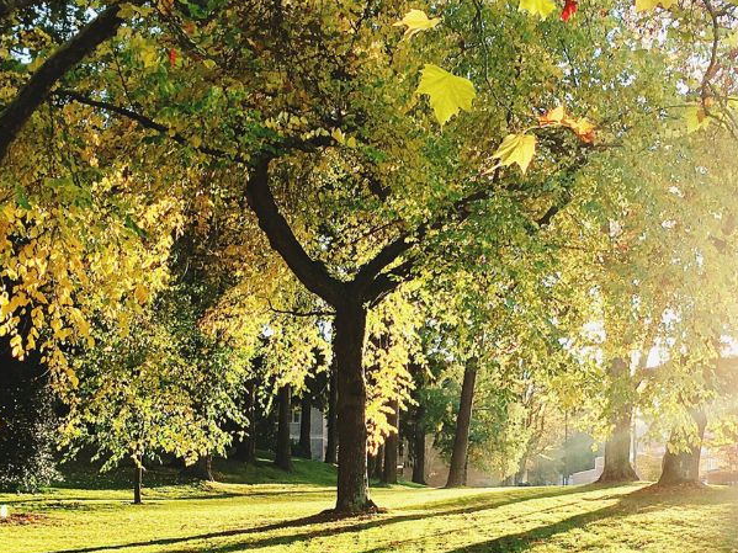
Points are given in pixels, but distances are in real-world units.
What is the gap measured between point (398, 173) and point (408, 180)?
1.04ft

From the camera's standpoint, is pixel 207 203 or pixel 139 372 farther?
pixel 139 372

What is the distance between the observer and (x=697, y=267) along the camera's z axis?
1048 cm

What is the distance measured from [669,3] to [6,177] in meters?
8.69

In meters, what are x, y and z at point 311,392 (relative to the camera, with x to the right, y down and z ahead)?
(-2.96, 6.12, 40.62)

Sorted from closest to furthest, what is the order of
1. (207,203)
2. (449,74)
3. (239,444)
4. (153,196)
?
(449,74) < (153,196) < (207,203) < (239,444)

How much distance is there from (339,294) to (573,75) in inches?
268

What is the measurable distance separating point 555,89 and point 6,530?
13.4 metres

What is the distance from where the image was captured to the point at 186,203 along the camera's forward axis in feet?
50.7

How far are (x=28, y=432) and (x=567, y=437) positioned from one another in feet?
177

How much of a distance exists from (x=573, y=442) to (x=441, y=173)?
68.3m

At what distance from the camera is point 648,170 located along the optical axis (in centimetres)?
1054

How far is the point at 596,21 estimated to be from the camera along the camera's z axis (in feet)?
38.7

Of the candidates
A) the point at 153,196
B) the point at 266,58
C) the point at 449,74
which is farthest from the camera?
the point at 153,196

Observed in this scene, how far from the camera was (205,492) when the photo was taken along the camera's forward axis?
1069 inches

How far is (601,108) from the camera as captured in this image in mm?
12055

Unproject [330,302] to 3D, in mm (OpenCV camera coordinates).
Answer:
(-774, 566, 16520)

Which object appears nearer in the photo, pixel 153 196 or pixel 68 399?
pixel 153 196

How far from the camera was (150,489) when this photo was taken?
88.3 ft

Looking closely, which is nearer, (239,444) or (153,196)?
(153,196)

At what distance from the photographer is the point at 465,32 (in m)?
10.7

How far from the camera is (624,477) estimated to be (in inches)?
988

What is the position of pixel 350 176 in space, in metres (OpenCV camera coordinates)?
(-0.32, -1.94, 15.37)
